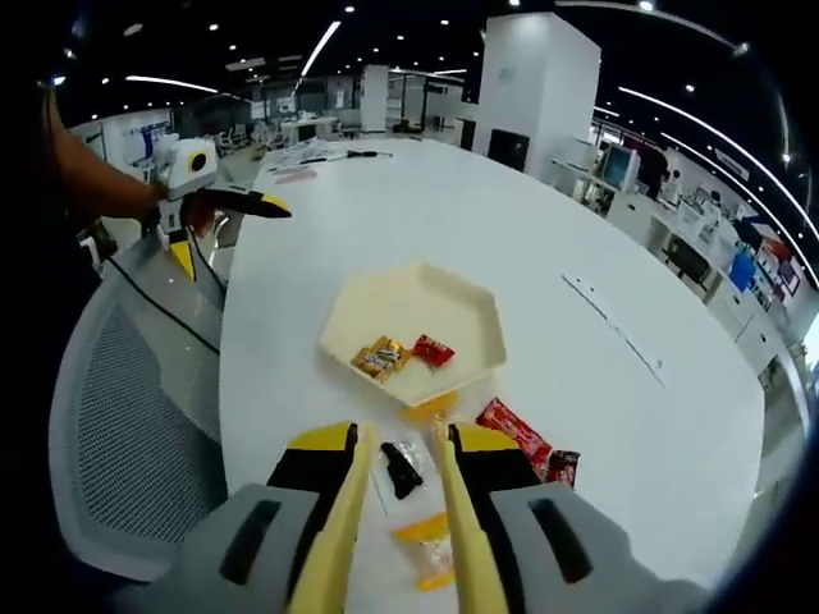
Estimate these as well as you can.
the cream hexagonal tray measured width: 203mm
which nearer the red packet at x=499, y=418 or the red sweet at x=430, y=351: the red packet
distance between the cream hexagonal tray at x=405, y=303 and the red sweet at x=430, y=351: 92mm
the cream hexagonal tray distance from viewpoint: 367mm
